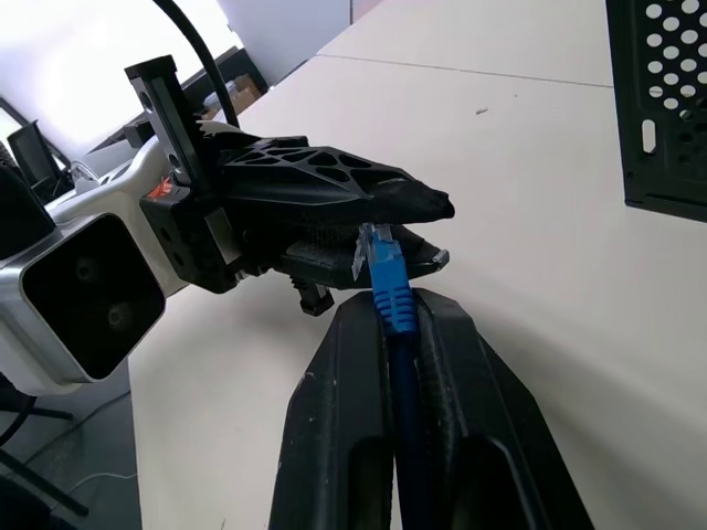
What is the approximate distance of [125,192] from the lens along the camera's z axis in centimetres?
14.8

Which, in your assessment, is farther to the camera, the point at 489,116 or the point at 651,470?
the point at 489,116

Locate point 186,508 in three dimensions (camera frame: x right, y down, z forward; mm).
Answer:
(-84, 126, 223)

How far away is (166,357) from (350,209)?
0.864 feet

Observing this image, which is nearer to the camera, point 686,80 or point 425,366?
point 425,366

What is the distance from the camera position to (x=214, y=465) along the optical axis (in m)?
0.233

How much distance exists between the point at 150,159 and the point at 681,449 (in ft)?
0.686

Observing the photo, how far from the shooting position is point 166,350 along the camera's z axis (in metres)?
0.324

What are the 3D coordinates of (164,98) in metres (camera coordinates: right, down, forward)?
(-0.056, -0.051, 0.132)

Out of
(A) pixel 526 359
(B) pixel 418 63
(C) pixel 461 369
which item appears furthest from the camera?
(B) pixel 418 63

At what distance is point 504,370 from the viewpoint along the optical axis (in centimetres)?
6.8

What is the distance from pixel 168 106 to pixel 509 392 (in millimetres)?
124

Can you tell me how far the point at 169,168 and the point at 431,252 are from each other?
0.100m

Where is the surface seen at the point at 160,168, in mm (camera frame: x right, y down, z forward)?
(-67, -35, 155)

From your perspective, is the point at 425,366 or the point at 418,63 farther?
the point at 418,63

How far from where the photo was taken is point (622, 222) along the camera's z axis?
0.221 meters

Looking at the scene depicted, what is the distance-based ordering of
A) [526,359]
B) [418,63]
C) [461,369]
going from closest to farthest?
[461,369] < [526,359] < [418,63]

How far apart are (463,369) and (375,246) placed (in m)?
0.038

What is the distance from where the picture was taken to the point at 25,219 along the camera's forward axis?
0.126 meters

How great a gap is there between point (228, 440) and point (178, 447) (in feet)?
0.128

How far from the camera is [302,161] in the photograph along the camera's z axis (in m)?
0.124

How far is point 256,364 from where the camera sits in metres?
0.268

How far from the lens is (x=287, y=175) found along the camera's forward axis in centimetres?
12.4
